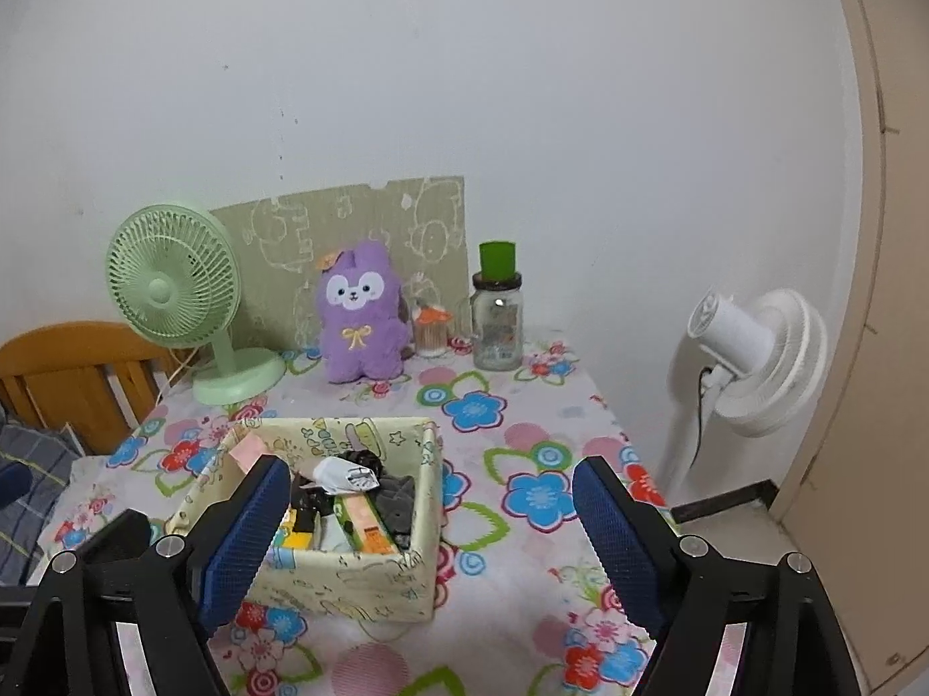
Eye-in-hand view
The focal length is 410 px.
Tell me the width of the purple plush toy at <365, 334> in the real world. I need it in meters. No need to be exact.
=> 0.12 meters wide.
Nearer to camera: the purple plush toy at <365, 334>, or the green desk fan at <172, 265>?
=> That would be the green desk fan.
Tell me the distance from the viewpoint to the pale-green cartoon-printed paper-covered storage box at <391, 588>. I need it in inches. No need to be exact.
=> Its depth is about 9 inches.
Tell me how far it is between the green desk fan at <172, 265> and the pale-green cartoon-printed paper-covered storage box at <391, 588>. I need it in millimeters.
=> Looks like 455 millimeters.
